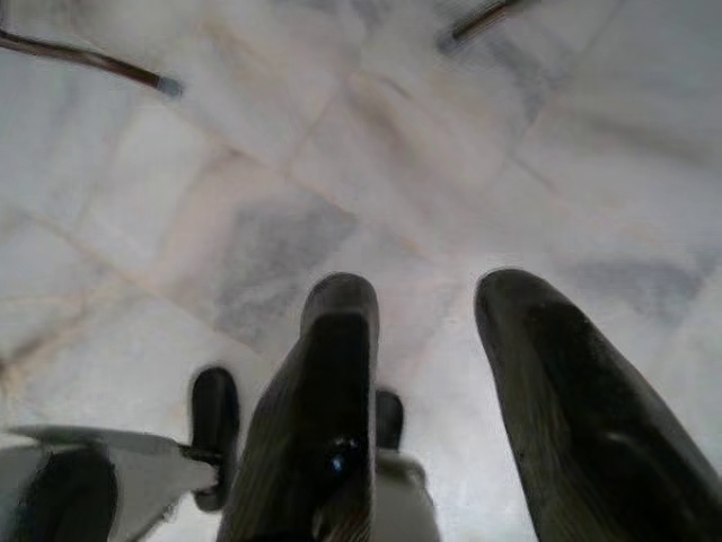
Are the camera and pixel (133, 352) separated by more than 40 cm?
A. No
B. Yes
B

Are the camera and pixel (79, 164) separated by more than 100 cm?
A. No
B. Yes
A

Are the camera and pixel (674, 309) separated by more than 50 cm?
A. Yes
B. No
A

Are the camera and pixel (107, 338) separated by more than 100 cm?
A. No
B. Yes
A

